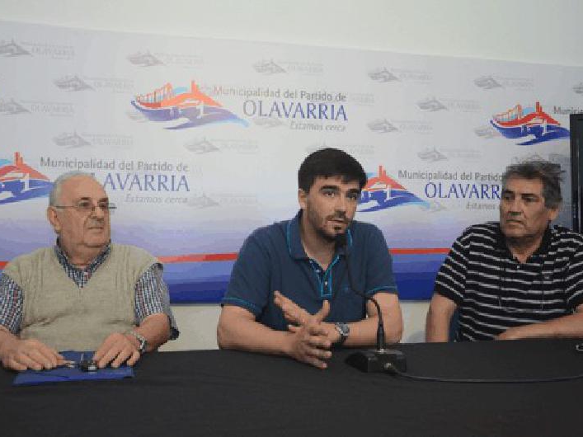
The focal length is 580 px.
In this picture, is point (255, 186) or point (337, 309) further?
point (255, 186)

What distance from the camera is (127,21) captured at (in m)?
2.77

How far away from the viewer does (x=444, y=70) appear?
3.12m

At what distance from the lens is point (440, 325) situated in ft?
7.50

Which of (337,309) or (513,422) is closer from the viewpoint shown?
(513,422)

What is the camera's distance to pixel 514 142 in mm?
3182

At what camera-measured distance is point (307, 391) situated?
1173mm

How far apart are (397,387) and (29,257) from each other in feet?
4.56

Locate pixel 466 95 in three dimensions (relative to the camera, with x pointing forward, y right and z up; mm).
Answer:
(3141, 942, 664)

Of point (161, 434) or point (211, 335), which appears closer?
point (161, 434)

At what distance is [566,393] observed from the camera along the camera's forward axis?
3.89 feet

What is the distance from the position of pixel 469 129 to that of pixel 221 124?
1332 mm

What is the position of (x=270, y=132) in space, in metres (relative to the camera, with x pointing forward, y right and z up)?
(2.89, -0.10, 0.43)

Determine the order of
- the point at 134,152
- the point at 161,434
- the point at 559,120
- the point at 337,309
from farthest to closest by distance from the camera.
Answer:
the point at 559,120, the point at 134,152, the point at 337,309, the point at 161,434

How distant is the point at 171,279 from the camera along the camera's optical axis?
279 cm

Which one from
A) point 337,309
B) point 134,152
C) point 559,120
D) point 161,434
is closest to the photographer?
point 161,434

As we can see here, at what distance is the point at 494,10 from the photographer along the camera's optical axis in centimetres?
323

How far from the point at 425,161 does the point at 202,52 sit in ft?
4.15

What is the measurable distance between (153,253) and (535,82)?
225cm

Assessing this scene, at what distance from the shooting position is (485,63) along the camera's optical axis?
125 inches

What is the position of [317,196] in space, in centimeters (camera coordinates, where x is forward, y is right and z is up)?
(192, 9, 7)

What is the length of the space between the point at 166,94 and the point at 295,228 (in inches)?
46.1

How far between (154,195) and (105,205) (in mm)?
702
